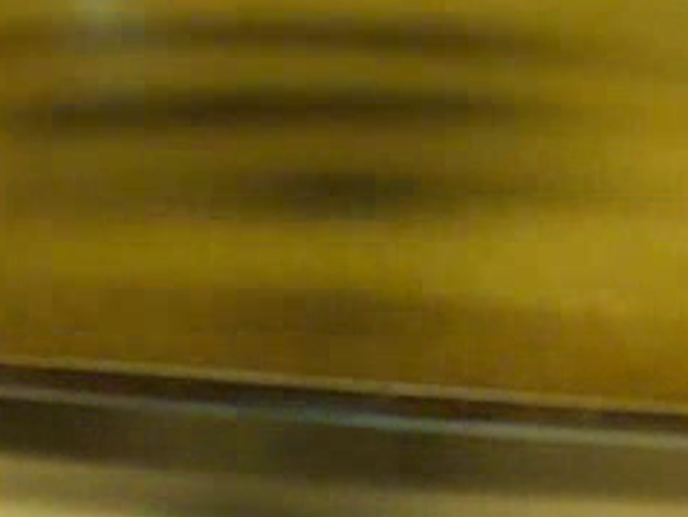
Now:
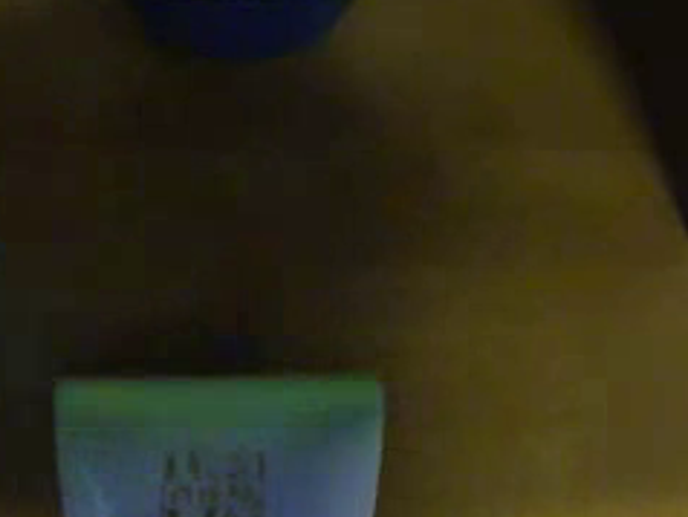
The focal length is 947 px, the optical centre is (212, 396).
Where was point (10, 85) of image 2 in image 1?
out of view
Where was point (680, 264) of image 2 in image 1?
out of view
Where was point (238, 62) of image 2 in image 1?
out of view
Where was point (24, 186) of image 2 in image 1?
out of view
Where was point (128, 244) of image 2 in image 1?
out of view
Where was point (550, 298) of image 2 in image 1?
out of view
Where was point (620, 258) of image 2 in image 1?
out of view
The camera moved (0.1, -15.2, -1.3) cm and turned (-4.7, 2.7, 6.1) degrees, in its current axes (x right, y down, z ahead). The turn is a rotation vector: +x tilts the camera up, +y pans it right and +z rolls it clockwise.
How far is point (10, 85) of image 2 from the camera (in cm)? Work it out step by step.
Match in image 1: out of view, so can't triangulate
Estimated depth: about 21.7 cm
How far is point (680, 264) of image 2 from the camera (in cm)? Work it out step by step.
Match in image 1: out of view, so can't triangulate
Estimated depth: about 18.7 cm
